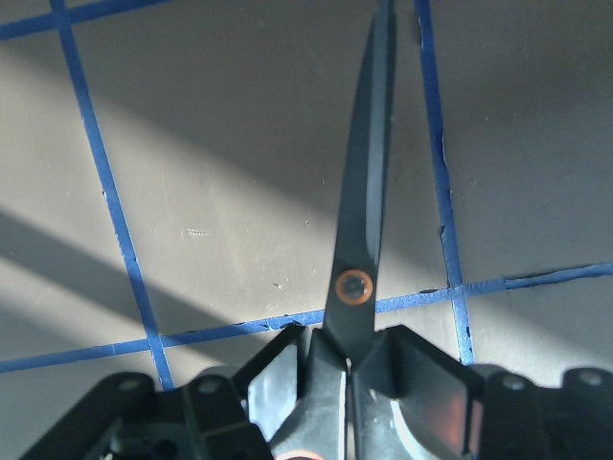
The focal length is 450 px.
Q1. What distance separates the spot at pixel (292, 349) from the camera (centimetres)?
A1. 12.9

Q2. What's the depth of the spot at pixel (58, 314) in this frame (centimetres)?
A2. 34.8

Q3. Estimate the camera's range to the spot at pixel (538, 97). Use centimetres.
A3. 30.5

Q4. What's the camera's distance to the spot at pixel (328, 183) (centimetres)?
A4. 32.0

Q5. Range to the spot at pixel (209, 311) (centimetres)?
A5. 34.4

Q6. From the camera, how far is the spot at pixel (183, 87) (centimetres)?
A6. 31.0

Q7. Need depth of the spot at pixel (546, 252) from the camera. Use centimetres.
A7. 32.7

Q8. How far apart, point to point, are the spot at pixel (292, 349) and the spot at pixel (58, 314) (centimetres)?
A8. 29.4

